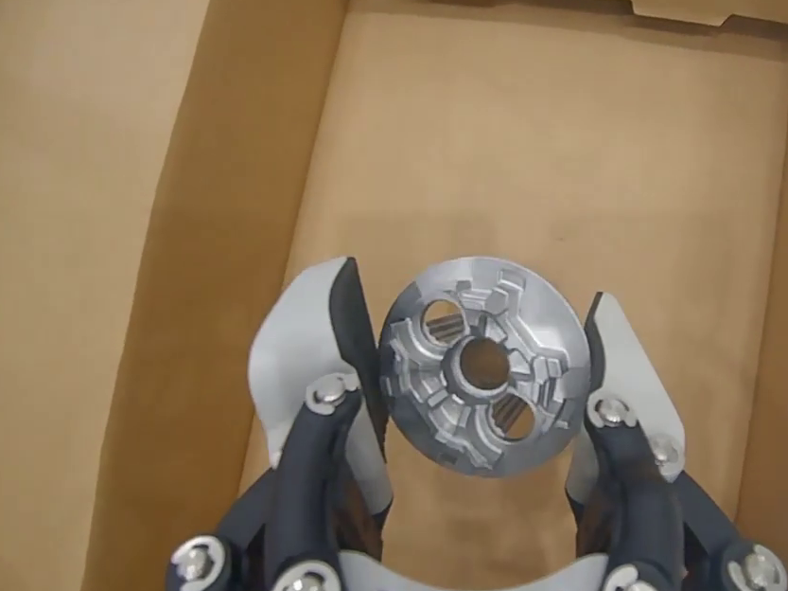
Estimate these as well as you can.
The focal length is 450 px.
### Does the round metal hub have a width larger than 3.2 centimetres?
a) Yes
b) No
a) Yes

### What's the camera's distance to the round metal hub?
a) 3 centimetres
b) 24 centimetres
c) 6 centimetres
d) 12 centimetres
d) 12 centimetres

